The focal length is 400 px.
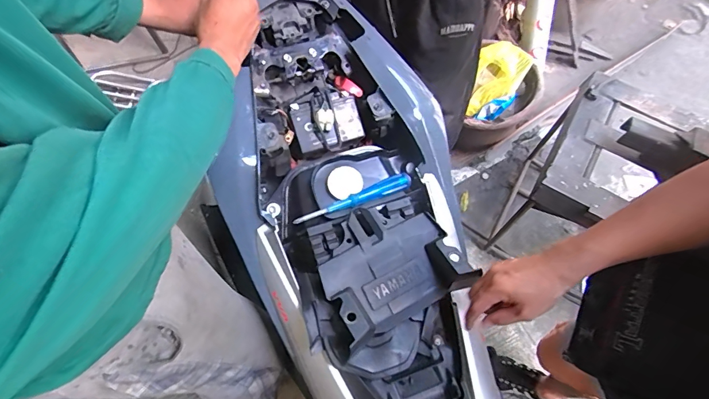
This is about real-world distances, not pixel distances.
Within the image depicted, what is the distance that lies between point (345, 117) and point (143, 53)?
1.700 meters

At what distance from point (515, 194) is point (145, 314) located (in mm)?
1350

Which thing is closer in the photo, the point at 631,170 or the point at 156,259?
the point at 156,259

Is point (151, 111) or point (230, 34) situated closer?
point (151, 111)

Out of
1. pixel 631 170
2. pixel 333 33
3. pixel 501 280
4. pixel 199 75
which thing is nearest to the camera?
pixel 199 75

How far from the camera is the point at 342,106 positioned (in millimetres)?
664

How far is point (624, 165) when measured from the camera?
1521mm

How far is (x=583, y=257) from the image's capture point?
0.484 m

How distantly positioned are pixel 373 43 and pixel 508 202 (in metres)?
1.017

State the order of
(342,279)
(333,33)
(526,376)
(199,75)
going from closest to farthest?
(199,75), (342,279), (333,33), (526,376)

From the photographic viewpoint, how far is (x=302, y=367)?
2.025 feet

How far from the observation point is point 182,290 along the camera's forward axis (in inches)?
19.46

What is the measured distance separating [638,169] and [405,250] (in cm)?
135.9

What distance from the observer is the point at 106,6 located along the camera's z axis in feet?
1.592

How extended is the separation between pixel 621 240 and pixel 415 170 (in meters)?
0.298

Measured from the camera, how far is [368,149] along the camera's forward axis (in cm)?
69.3

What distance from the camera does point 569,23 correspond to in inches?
63.66

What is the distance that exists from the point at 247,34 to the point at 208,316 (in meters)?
0.377

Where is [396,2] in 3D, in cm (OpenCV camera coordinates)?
(10.0, -46.5, 95.3)

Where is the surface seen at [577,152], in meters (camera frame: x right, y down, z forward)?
(0.559, -0.118, 1.013)

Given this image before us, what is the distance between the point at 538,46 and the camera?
1.430m

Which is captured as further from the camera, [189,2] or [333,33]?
[333,33]

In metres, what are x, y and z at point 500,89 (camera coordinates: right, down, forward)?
(0.488, -0.369, 1.351)
